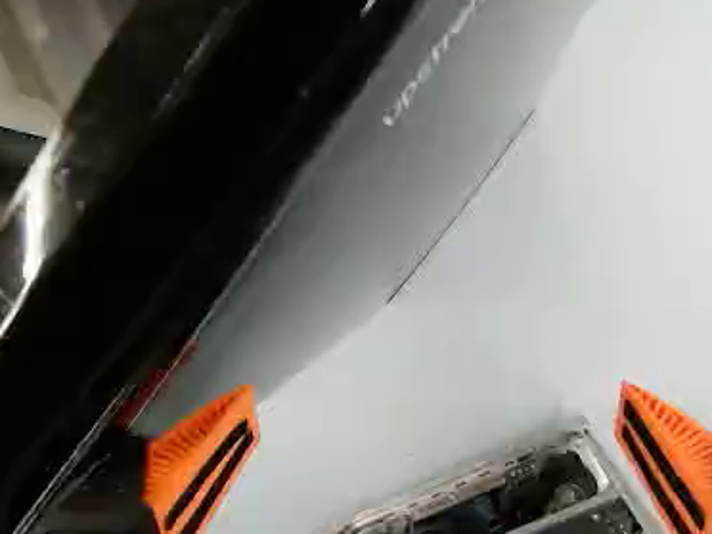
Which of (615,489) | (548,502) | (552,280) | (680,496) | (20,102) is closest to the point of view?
(680,496)

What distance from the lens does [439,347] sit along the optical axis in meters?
0.872

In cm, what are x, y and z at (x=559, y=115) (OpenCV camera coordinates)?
(37.5, -27.7, 80.8)

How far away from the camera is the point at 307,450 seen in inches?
37.03

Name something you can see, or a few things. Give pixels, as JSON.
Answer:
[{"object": "fridge door", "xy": [358, 200]}]

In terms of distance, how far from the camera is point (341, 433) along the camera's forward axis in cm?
92.4

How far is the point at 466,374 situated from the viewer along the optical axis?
86.3 cm

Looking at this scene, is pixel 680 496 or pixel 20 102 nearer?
pixel 680 496

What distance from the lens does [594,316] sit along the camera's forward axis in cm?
80.3

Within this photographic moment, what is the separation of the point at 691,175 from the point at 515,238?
0.339 metres

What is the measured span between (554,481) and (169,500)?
77.8 cm

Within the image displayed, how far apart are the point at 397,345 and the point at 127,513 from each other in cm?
78.8

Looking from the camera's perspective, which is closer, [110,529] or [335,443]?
[110,529]

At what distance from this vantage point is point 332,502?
931 mm

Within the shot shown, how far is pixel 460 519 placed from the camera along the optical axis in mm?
791

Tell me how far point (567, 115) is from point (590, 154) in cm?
8.2

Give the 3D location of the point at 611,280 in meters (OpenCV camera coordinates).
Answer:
(0.480, 0.025, 0.795)

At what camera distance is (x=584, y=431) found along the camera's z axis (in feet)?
2.414
